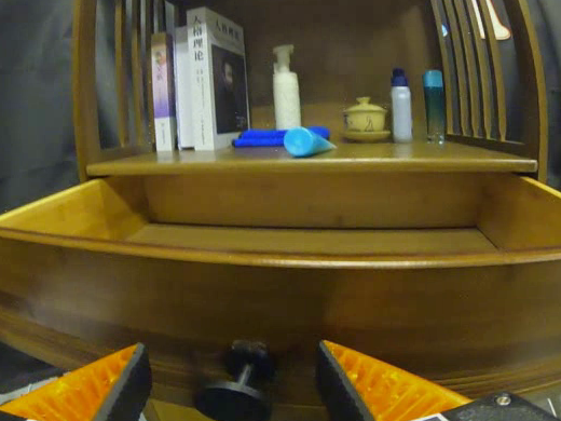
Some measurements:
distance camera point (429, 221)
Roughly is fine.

45 cm

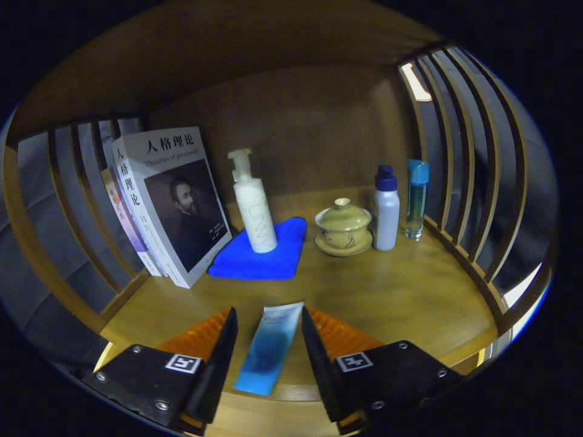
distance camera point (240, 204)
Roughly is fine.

28 cm

